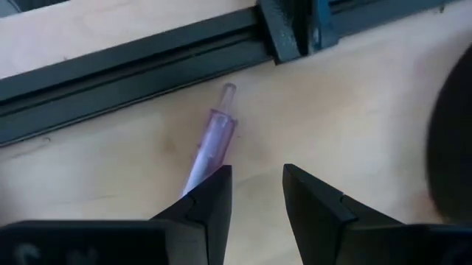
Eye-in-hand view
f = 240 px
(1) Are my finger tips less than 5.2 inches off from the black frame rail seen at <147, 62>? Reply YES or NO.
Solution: YES.
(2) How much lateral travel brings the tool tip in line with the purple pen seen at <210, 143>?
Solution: Left by 0.022 metres.
